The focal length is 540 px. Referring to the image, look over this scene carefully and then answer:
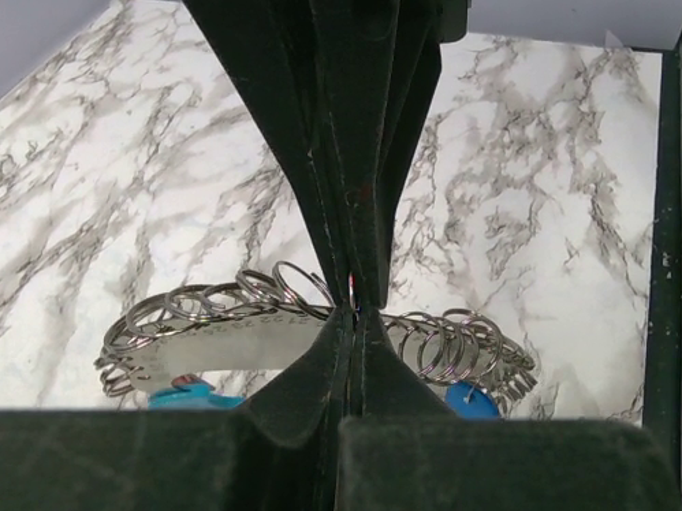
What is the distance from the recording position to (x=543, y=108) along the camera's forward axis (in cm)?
51.8

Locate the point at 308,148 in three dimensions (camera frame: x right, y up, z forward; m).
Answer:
(-0.007, 0.024, 0.120)

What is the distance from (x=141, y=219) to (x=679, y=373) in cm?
45.6

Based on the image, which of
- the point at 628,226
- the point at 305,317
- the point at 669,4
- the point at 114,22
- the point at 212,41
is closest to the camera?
the point at 212,41

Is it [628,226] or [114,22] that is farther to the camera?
[114,22]

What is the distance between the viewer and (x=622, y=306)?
1.245ft

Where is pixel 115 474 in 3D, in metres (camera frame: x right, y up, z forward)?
(-0.013, -0.013, 0.032)

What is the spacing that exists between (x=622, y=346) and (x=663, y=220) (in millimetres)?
132

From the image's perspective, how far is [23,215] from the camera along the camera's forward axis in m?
0.525

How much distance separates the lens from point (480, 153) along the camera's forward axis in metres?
0.492

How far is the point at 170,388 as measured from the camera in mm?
178

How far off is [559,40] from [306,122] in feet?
2.054

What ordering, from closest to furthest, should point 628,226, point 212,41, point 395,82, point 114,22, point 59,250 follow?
point 212,41 < point 395,82 < point 628,226 < point 59,250 < point 114,22

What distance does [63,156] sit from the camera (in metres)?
0.570

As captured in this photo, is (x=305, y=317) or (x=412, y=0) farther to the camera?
(x=305, y=317)

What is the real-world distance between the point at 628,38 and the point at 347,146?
0.632m

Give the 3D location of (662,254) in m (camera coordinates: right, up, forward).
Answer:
(0.256, 0.001, 0.406)

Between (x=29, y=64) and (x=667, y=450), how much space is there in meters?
0.780

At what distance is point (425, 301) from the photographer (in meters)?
0.406

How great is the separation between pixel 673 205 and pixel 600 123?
0.365 ft

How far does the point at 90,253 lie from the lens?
48.4cm

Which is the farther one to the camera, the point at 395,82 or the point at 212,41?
the point at 395,82

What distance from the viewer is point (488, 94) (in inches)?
21.26
